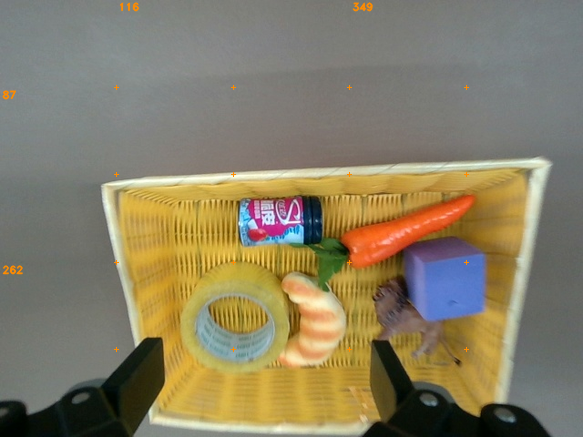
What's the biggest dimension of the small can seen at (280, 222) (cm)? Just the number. 7.8
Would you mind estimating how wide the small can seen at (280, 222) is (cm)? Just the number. 4.2
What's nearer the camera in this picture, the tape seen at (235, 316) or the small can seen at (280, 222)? small can
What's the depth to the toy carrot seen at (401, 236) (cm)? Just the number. 35.2
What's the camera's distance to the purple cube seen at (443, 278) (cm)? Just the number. 33.6
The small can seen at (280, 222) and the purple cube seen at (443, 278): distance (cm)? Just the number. 16.4
